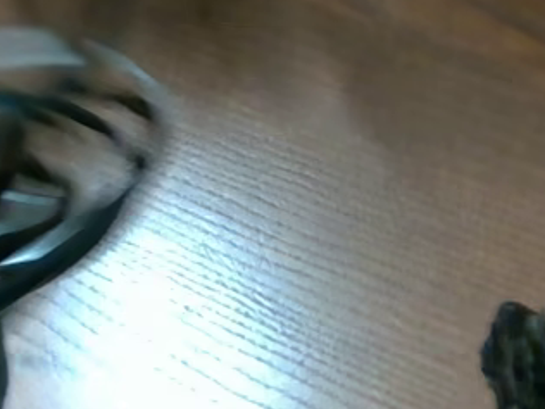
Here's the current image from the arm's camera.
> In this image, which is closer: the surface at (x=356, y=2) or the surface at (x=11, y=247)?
It looks like the surface at (x=356, y=2) is nearer.
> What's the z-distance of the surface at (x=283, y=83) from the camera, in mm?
Close to 212 mm.
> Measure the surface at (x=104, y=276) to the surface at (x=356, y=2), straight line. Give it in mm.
Best guess: 150 mm.
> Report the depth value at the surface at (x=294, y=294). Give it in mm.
226 mm.
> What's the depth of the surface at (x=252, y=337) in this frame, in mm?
Looks like 232 mm.
